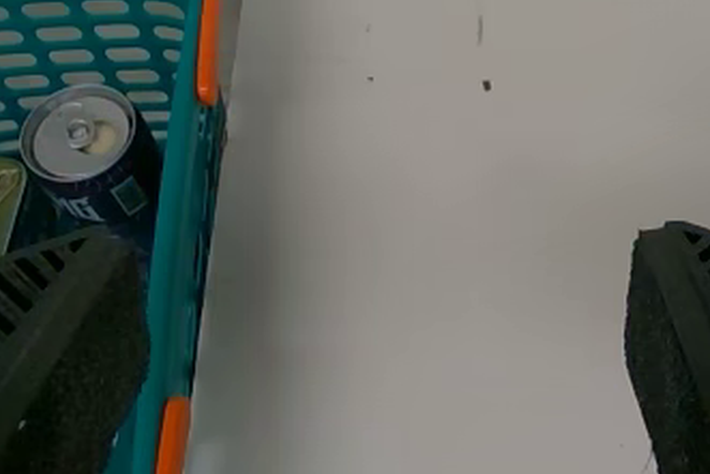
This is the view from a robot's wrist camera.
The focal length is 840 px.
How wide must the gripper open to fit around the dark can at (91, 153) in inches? roughly 2 inches
